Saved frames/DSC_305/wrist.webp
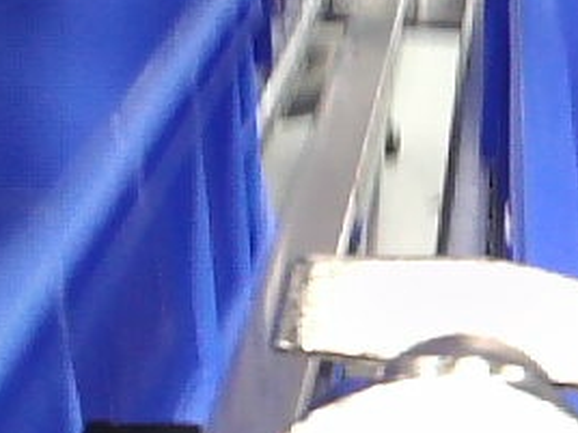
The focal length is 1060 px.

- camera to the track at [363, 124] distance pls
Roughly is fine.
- 66 centimeters
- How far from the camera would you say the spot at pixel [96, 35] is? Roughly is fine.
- 53 centimeters
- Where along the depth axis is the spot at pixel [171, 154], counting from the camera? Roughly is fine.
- 39 centimeters
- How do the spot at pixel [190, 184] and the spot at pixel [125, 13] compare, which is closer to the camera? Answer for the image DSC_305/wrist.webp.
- the spot at pixel [190, 184]
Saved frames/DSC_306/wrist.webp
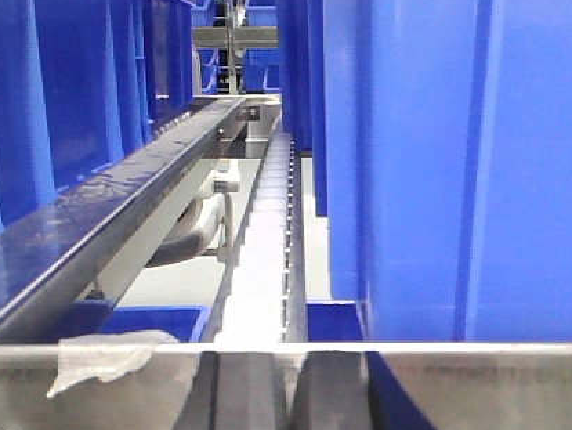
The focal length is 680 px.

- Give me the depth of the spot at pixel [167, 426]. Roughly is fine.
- 18 centimeters
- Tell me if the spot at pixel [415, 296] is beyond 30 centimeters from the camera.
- nope
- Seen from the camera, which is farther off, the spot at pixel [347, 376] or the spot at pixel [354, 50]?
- the spot at pixel [354, 50]
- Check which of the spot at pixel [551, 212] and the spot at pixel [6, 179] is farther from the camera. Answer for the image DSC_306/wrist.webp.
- the spot at pixel [6, 179]
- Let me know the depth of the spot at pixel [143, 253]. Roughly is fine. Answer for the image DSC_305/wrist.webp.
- 38 centimeters
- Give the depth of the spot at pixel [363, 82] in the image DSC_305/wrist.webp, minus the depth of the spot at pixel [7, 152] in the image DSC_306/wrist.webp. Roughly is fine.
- 40 centimeters
